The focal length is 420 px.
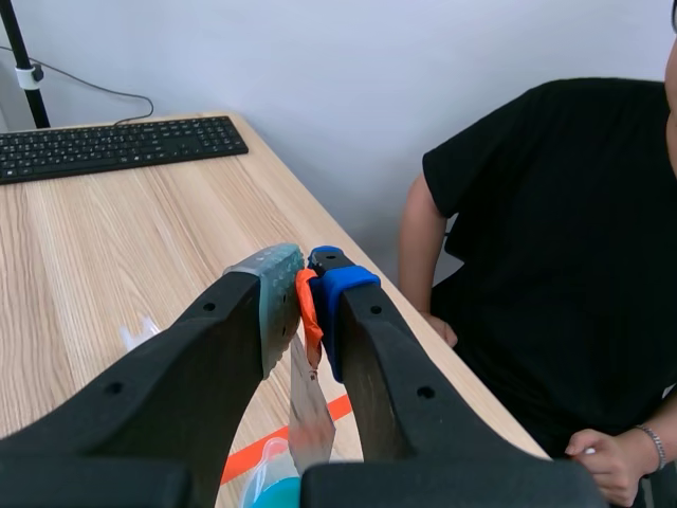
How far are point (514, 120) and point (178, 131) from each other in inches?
22.57

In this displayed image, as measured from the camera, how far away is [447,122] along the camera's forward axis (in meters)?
0.828

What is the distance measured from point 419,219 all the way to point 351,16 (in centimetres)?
37.9

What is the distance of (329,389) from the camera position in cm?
46.3

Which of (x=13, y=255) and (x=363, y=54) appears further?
(x=363, y=54)

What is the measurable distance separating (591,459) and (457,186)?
17.62 inches

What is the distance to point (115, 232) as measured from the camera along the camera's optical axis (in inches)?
22.28

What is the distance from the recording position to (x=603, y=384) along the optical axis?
0.604 m

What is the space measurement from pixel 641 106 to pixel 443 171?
287 millimetres

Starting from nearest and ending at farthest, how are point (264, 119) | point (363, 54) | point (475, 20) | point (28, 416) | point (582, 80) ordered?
point (28, 416)
point (582, 80)
point (475, 20)
point (363, 54)
point (264, 119)

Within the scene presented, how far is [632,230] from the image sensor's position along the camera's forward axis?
535mm

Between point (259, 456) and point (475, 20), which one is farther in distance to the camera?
point (475, 20)

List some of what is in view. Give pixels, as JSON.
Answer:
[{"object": "orange clip", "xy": [308, 316]}]

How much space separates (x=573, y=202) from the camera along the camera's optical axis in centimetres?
57.2

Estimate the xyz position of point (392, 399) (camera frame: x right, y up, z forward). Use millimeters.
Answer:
(7, -23, 64)

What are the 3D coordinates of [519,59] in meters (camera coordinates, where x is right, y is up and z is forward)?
(0.314, 0.344, 0.735)

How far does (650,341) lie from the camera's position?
1.831 feet

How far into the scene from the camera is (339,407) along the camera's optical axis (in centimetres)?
44.9
